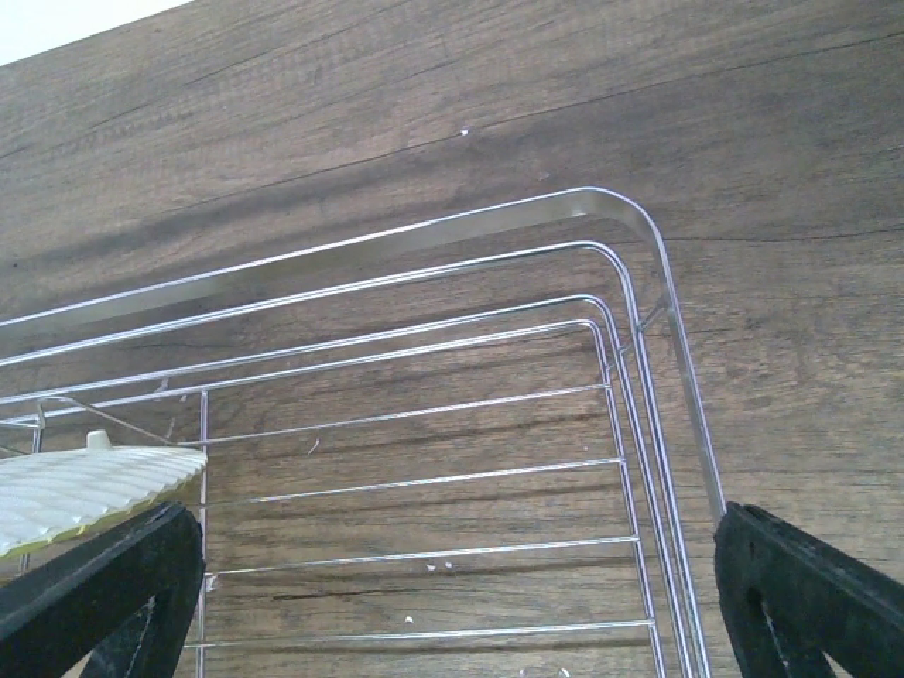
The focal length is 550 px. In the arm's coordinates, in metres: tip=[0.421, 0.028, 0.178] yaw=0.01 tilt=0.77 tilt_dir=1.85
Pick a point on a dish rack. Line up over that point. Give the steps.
Dish rack: at (438, 490)
Spot straight below the gripper: (548, 522)
Error right in the picture ≈ -0.051 m
Error up in the picture ≈ 0.014 m
Picture right, in the arm's axes = (cos(yaw), sin(yaw)) = (cos(0.01), sin(0.01)) = (1.000, 0.010)
Picture up, in the arm's axes = (-sin(yaw), cos(yaw)) = (-0.010, 1.000)
Move = error right * picture right + error up * picture up = -0.051 * (1.000, 0.010) + 0.014 * (-0.010, 1.000) = (-0.051, 0.013) m
Target = tip + move = (0.421, 0.028) + (-0.051, 0.013) = (0.370, 0.041) m
Length of the move = sqrt((-0.051)^2 + 0.013^2) = 0.053 m
Lined up before moving (within 0.02 m)? 0.053 >= 0.02, so no
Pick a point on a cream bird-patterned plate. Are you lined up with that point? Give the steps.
Cream bird-patterned plate: at (58, 495)
Spot straight below the gripper: (548, 522)
Error right in the picture ≈ -0.144 m
Error up in the picture ≈ 0.007 m
Picture right, in the arm's axes = (cos(yaw), sin(yaw)) = (cos(0.01), sin(0.01)) = (1.000, 0.010)
Picture up, in the arm's axes = (-sin(yaw), cos(yaw)) = (-0.010, 1.000)
Move = error right * picture right + error up * picture up = -0.144 * (1.000, 0.010) + 0.007 * (-0.010, 1.000) = (-0.144, 0.006) m
Target = tip + move = (0.421, 0.028) + (-0.144, 0.006) = (0.277, 0.034) m
Length of the move = sqrt((-0.144)^2 + 0.006^2) = 0.144 m
Lined up (within 0.02 m)? 0.144 >= 0.02, so no
